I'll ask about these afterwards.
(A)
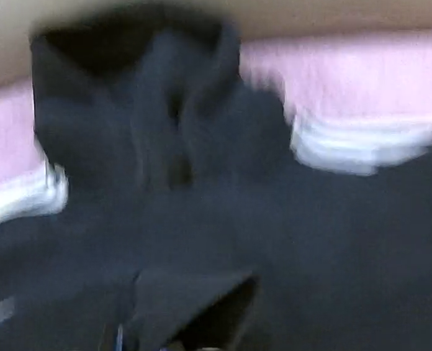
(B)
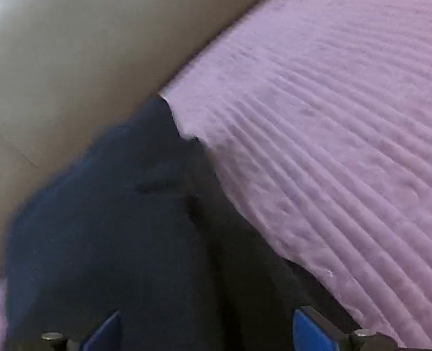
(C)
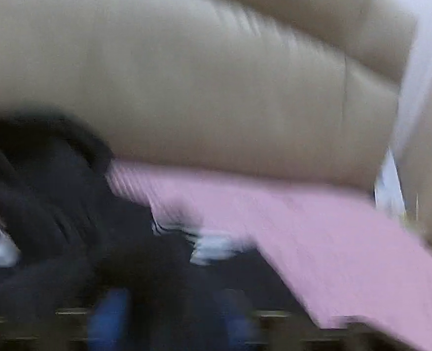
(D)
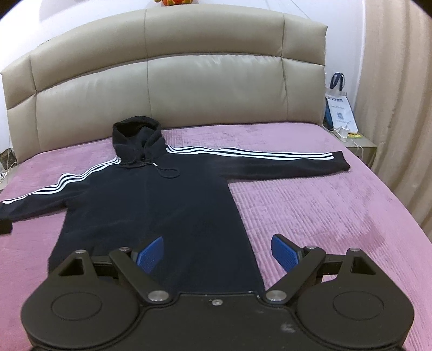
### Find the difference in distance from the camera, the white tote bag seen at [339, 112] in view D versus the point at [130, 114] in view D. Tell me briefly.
Roughly 37.6 cm farther from the camera.

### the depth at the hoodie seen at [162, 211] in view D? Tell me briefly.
Looks like 49.6 cm.

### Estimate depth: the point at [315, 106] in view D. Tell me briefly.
I'd say 94.2 cm.

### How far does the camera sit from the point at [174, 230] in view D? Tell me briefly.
Maybe 44.6 cm.

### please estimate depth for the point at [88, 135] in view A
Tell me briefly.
31.8 cm.

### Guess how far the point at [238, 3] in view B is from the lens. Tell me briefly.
I'd say 61.5 cm.

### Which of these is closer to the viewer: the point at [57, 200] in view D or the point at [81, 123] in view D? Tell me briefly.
The point at [57, 200] in view D sits closer.

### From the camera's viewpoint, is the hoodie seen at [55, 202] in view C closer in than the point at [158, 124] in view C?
yes

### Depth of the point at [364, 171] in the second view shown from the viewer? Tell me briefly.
23.5 cm or so.

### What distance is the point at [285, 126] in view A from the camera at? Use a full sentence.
The camera is 32.3 cm from the point at [285, 126] in view A.

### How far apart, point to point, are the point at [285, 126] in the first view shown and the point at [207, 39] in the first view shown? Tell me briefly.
Just about 18.6 cm.

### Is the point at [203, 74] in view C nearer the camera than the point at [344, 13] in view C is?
yes

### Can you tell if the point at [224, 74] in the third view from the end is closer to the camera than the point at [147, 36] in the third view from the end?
yes

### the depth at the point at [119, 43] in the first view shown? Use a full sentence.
The camera is 46.6 cm from the point at [119, 43] in the first view shown.

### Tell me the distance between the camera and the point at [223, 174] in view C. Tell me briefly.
75.2 cm from the camera.

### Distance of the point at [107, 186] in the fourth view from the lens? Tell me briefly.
I'd say 56.7 cm.

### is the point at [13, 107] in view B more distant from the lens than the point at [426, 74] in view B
yes

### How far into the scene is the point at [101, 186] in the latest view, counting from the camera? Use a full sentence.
The camera is 57.0 cm from the point at [101, 186] in the latest view.

